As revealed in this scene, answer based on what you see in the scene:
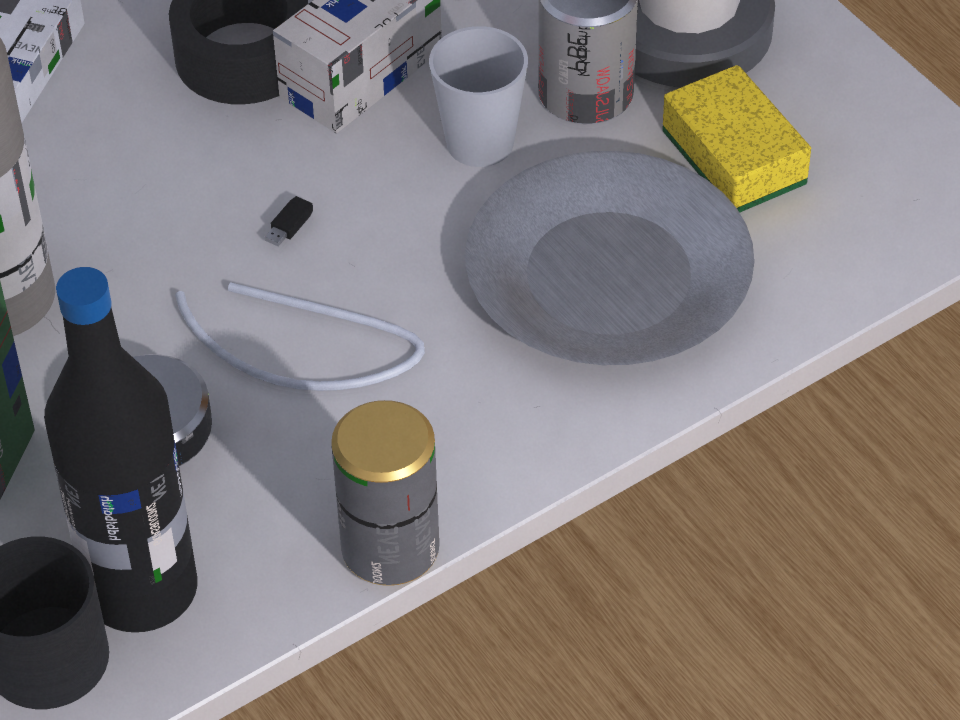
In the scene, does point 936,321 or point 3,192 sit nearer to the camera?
point 3,192

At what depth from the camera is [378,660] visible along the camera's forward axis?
283.7cm

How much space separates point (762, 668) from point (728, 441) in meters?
0.308

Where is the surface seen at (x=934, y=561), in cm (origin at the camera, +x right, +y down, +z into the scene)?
(50.0, 22.2, 291.0)

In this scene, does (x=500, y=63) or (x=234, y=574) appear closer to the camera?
(x=234, y=574)

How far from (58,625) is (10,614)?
3.2cm

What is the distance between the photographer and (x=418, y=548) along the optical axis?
5.684 feet

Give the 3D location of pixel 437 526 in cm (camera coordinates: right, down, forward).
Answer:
(-2.8, 11.0, 174.7)

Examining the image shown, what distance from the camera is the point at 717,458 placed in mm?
3006

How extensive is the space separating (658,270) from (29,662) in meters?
0.556

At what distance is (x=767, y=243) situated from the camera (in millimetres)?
1949

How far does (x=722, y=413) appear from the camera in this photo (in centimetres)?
185.1

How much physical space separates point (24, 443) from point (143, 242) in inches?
8.05

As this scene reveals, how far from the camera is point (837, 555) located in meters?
2.917

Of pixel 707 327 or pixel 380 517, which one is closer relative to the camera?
pixel 380 517

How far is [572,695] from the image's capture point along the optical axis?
2805 millimetres

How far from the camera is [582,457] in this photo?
5.985 ft

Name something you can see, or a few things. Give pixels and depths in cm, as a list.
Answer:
- plate [609, 258]: 193.7 cm
- bottle [118, 466]: 160.1 cm
